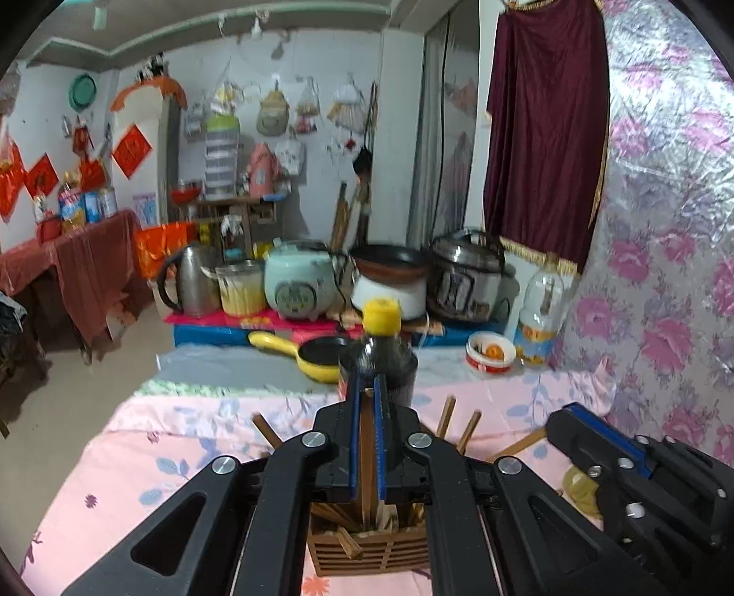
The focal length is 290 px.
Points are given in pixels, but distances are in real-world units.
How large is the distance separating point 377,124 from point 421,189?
1.958 feet

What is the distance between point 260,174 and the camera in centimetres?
171.8

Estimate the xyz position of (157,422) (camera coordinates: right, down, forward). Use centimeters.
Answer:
(-36.9, 21.3, 37.7)

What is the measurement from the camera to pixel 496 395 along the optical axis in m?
0.514

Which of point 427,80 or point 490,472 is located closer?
point 490,472

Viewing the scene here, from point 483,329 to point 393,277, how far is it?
1.173ft

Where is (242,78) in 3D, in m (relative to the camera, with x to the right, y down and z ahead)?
(-0.981, -1.760, 1.657)

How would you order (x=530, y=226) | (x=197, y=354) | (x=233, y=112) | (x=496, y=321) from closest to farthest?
(x=197, y=354)
(x=530, y=226)
(x=496, y=321)
(x=233, y=112)

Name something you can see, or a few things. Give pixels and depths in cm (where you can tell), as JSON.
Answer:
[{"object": "slatted wooden holder", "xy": [370, 553], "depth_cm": 18.5}, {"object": "brown wooden chopstick", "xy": [367, 453]}]

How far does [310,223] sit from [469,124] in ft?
5.088

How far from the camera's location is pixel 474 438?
0.416m

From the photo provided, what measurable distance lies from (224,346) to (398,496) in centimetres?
74.6

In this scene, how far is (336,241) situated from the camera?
228.0cm

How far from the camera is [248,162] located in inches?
73.08

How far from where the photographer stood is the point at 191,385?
507 mm

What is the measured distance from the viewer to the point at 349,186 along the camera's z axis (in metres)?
2.183

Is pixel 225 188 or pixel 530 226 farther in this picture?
pixel 225 188

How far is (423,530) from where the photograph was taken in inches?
7.01
